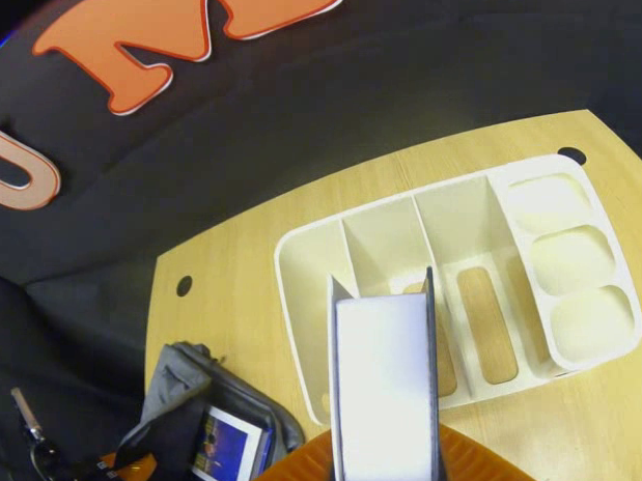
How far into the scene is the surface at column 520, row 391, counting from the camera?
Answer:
Somewhere near 310 millimeters.
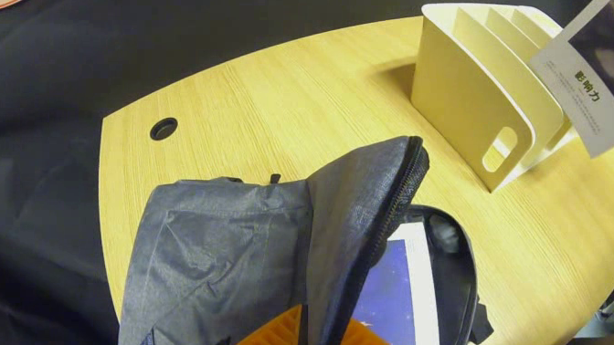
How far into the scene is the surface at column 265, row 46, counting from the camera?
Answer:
Somewhere near 568 millimeters.
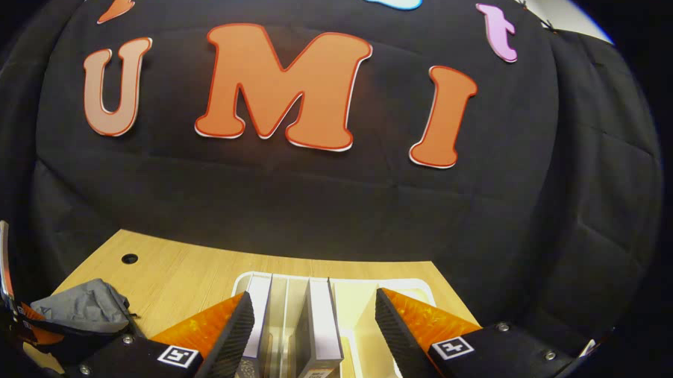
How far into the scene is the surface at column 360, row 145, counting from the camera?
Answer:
Somewhere near 548 millimeters.
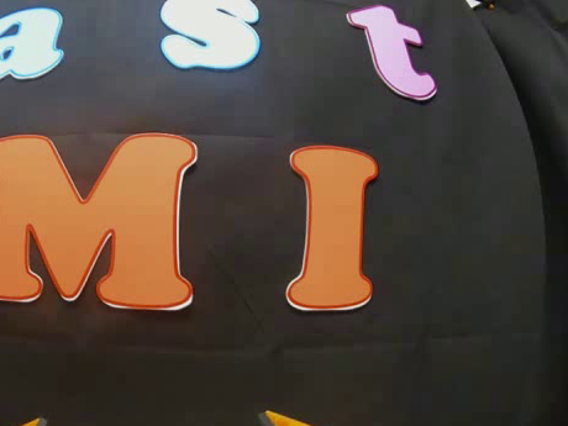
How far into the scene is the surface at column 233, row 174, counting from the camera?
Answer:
Somewhere near 624 millimeters.
